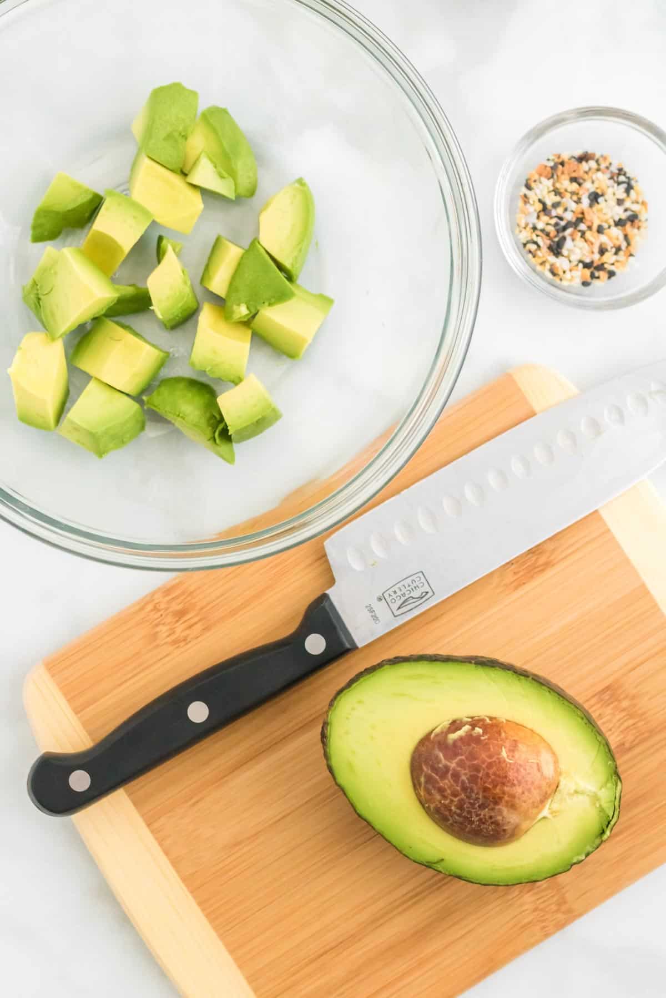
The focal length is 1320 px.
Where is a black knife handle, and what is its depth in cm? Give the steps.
Location: (187, 714)
Edges: (34, 802), (342, 625)
Span in the image = √((342 - 34)² + (802 - 625)²) = 355 px
Real span ≈ 12.4 cm
Depth = focal length · real span / span in the image = 1320 · 12.4 / 355 = 46.1 cm
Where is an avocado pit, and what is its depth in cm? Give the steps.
Location: (484, 778)
Edges: (410, 768), (556, 788)
Span in the image = √((556 - 410)² + (788 - 768)²) = 147 px
Real span ≈ 4.7 cm
Depth = focal length · real span / span in the image = 1320 · 4.7 / 147 = 42.2 cm
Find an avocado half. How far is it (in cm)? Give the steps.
Location: (468, 693)
Edges: (328, 712), (615, 816)
Span in the image = √((615 - 328)² + (816 - 712)²) = 305 px
Real span ≈ 9.9 cm
Depth = focal length · real span / span in the image = 1320 · 9.9 / 305 = 42.8 cm
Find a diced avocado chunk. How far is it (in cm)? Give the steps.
Location: (288, 227)
Edges: (289, 279), (293, 181)
Span in the image = √((293 - 289)² + (279 - 181)²) = 98 px
Real span ≈ 3.5 cm
Depth = focal length · real span / span in the image = 1320 · 3.5 / 98 = 47.1 cm
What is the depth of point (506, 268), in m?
0.503
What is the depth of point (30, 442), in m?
0.481
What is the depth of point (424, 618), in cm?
47.7
